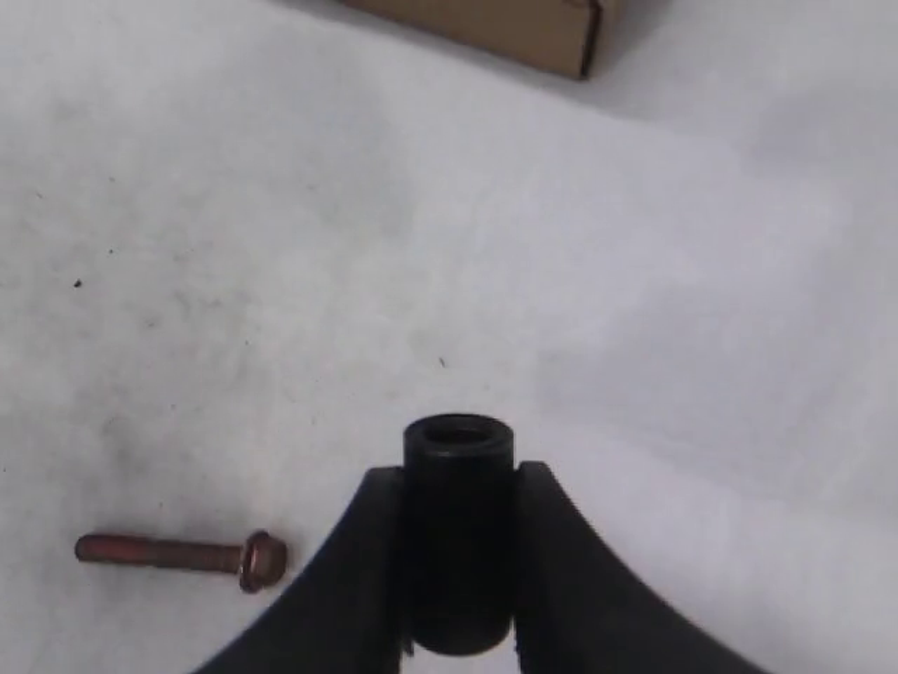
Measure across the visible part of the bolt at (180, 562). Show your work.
True size ≈ 6.6 cm
Endpoints: (101, 564), (287, 561)
Size in the image = √((287 - 101)² + (564 - 561)²) = 186 px
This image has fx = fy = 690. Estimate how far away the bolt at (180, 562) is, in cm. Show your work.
Distance from the camera = focal length × true size / size in the image = 690 × 6.6 / 186 = 24.5 cm
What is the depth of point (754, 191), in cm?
24.0
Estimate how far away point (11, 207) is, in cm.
27.3
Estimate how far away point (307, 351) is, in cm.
25.2
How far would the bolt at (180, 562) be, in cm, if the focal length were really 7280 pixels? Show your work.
Distance from the camera = focal length × true size / size in the image = 7280 × 6.6 / 186 = 258.3 cm
